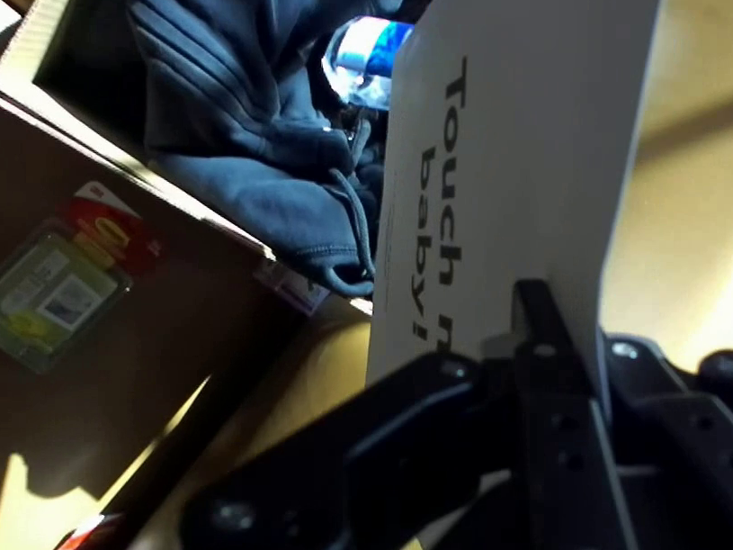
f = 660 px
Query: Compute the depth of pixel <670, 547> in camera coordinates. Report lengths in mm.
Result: 81 mm
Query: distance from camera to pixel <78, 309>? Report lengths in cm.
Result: 69.3 cm
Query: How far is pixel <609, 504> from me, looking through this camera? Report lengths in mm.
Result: 78 mm
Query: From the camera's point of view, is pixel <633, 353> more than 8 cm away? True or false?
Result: true
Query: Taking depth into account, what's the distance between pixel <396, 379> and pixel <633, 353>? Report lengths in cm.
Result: 4.7 cm
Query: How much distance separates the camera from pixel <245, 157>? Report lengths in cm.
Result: 52.7 cm
